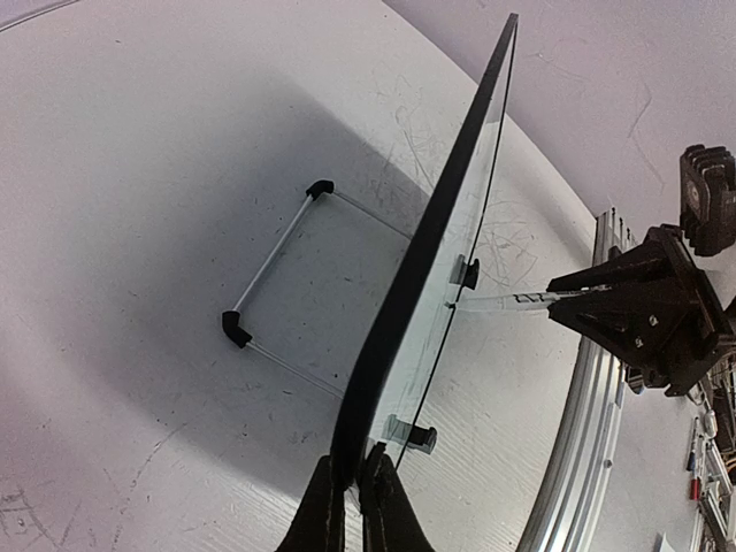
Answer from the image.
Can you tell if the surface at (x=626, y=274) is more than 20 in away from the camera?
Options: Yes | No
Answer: No
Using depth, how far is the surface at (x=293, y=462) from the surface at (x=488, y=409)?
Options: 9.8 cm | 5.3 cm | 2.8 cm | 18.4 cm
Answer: 18.4 cm
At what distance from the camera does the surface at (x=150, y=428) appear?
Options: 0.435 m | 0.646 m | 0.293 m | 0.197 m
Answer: 0.197 m
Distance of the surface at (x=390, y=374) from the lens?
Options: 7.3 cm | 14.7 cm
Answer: 7.3 cm
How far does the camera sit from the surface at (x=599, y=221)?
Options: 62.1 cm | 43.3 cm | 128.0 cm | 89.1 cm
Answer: 62.1 cm
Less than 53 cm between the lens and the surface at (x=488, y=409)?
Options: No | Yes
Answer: Yes
